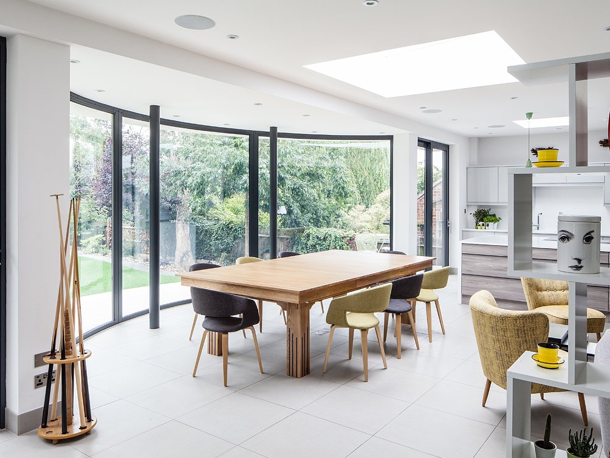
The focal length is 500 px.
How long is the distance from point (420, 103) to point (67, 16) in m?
4.36

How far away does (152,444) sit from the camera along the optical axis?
116 inches

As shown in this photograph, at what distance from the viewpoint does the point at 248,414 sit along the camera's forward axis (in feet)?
11.0

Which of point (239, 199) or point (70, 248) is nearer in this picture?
point (70, 248)

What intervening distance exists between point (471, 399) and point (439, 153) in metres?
6.76

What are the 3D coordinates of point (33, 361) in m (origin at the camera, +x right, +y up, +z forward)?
(-1.76, -0.86, 3.25)

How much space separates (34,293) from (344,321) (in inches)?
89.4

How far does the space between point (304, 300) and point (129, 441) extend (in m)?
1.50

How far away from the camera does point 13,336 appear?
3.19m

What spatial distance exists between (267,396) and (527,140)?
8.04 metres

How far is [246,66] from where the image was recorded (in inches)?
188

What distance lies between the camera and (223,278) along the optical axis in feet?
14.3

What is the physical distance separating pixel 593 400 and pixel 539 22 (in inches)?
108

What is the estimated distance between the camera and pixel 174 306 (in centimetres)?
680

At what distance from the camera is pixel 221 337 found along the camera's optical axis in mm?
4663

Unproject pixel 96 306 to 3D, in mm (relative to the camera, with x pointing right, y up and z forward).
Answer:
(-2249, -832, 5405)

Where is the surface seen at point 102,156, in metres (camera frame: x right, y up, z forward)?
(-2.19, 0.79, 5.44)

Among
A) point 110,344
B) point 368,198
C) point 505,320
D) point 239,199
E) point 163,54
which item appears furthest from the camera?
point 368,198

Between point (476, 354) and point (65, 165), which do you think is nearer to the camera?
point (65, 165)

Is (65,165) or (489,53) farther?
(489,53)

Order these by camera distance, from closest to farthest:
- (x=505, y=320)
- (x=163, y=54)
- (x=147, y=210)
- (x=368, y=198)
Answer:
(x=505, y=320) → (x=163, y=54) → (x=147, y=210) → (x=368, y=198)

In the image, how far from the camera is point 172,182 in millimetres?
6532

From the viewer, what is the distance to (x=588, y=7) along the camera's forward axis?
10.6 ft
